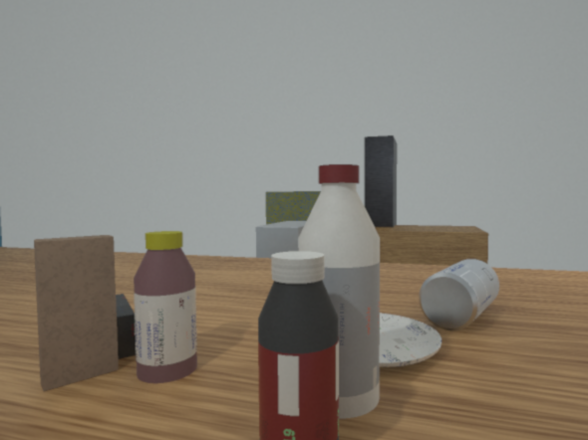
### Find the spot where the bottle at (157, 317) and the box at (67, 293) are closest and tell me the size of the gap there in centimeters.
1.8 cm.

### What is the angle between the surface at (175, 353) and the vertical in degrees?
0°.

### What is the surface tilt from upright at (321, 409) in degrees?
0°.

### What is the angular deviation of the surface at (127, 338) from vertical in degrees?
0°.

